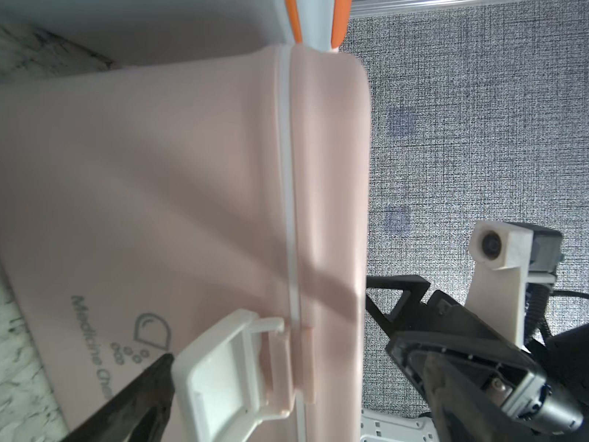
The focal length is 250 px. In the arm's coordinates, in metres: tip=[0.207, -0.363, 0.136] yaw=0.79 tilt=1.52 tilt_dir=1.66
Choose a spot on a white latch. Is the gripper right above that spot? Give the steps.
White latch: pixel (210, 364)
Spot straight below the gripper: (3, 364)
Error right in the image: about -0.026 m (measured in the arm's xy plane; from this camera angle, the point appears right of the landing spot)
Error up in the image: about 0.002 m
Image right, in the arm's axes = (cos(yaw), sin(yaw)) = (cos(0.79), sin(0.79)) = (0.704, 0.710)
Image up, in the arm's axes = (-sin(yaw), cos(yaw)) = (-0.710, 0.704)
Move = error right * image right + error up * image up = -0.026 * (0.704, 0.710) + 0.002 * (-0.710, 0.704) = (-0.020, -0.017) m
Target = tip + move = (0.207, -0.363) + (-0.020, -0.017) = (0.187, -0.380) m
Distance to move = sqrt((-0.020)^2 + (-0.017)^2) = 0.026 m
Lined up (within 0.02 m)? 0.026 >= 0.02, so no
